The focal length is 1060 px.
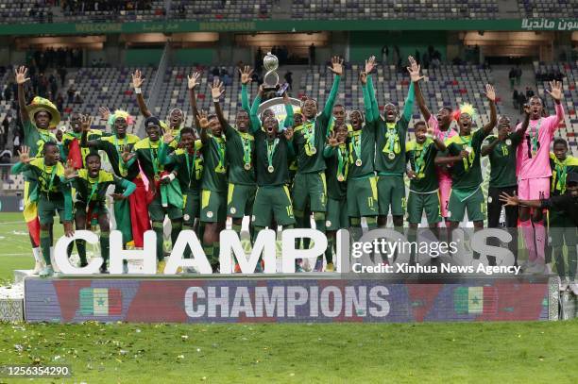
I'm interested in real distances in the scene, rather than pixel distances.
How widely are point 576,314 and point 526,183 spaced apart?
180 centimetres

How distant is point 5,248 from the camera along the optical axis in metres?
21.3

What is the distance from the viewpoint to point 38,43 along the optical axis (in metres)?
47.7

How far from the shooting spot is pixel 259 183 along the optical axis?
12922 mm

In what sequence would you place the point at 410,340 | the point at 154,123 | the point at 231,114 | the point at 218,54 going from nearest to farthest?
1. the point at 410,340
2. the point at 154,123
3. the point at 231,114
4. the point at 218,54

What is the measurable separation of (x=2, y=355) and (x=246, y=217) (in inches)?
191

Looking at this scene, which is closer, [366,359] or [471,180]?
[366,359]

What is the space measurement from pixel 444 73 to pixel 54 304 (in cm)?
3155

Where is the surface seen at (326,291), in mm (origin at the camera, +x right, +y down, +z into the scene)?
(425, 1129, 12031)

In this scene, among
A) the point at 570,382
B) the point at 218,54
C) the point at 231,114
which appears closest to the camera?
the point at 570,382

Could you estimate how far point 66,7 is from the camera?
44.7 metres

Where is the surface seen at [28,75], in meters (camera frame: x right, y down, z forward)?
(-10.95, -4.93, 44.47)

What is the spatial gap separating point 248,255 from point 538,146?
389 centimetres

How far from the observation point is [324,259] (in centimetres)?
1372

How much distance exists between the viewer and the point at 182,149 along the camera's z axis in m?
13.0

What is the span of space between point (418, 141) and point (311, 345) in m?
3.38

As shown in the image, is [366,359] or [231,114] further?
[231,114]

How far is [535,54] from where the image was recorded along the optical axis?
149 feet

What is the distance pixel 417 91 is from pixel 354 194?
1560mm

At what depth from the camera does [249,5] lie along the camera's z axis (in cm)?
4366

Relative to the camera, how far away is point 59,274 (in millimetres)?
12352

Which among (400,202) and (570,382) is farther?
(400,202)

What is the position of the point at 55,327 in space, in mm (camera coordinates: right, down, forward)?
(-2608, 1517, 11789)
